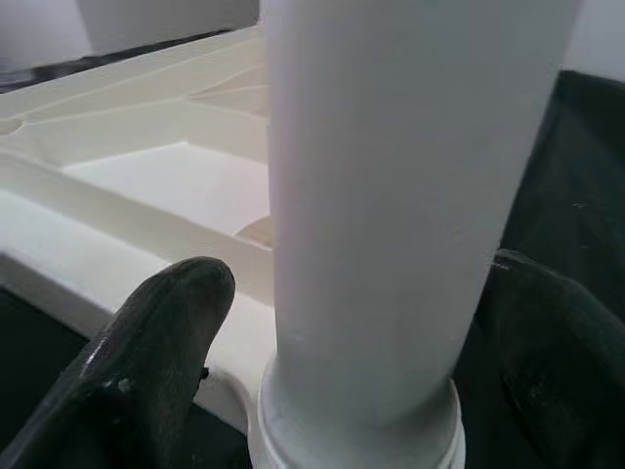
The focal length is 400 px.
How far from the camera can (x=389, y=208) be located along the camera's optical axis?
0.183 ft

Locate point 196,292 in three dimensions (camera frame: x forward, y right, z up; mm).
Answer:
(78, -23, -13)

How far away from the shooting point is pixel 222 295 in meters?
0.088

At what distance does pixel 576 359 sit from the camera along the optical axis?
6.2 centimetres

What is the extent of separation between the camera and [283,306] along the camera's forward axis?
0.077 m

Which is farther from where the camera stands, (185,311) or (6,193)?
(6,193)

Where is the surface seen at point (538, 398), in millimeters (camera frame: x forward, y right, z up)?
(66, 38, -28)

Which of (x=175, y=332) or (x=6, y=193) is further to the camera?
(x=6, y=193)

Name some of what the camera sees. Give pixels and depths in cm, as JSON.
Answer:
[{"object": "leg", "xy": [391, 195], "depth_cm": 5.5}]

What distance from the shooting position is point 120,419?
0.187 ft

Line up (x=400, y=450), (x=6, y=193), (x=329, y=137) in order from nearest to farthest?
(x=329, y=137)
(x=400, y=450)
(x=6, y=193)

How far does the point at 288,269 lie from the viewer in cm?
7.1

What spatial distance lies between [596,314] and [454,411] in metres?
0.035

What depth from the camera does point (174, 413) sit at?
6.6 centimetres

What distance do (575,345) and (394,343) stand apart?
1.14 inches

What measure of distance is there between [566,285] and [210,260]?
7.3 centimetres

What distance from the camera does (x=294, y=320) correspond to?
73 millimetres
